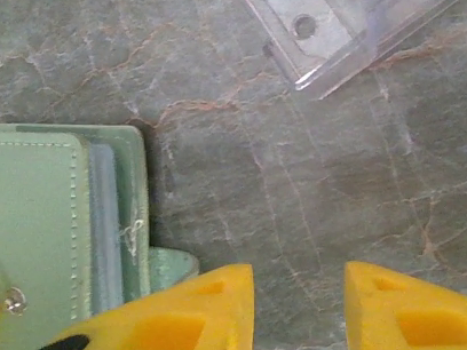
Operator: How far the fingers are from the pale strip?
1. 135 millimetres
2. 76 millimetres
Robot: 2. 76 millimetres
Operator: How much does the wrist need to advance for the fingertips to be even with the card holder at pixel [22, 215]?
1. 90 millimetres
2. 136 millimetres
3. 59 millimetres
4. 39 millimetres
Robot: 4. 39 millimetres
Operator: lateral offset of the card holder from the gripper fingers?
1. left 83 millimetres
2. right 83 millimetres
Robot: 1. left 83 millimetres
